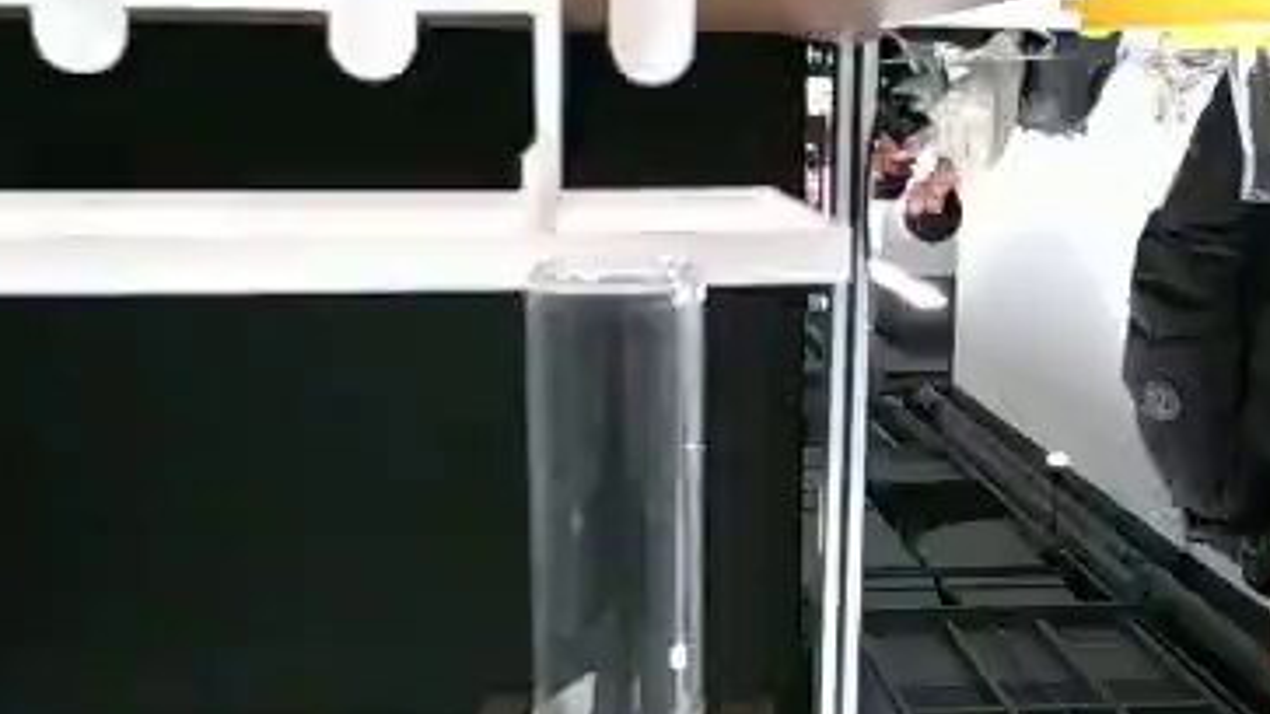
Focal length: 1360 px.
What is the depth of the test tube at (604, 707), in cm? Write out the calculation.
Physical size: about 1.7 cm
Opposite edges: (537, 707), (701, 707)
Size in pixels = 701 - 537 = 164 px
Distance from the camera = focal length * physical size / size in pixels = 1360 * 1.7 / 164 = 14.1 cm
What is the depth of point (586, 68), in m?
1.36
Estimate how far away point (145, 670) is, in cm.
139.9
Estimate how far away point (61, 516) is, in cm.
135.7
